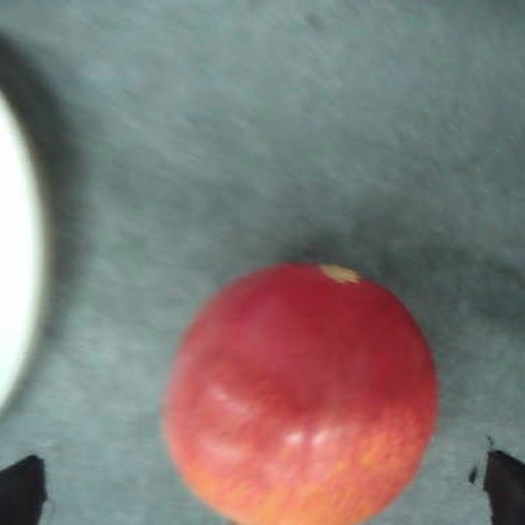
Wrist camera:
Check whether the fruit measures more than 0.04 m from side to side. Yes or no?
yes

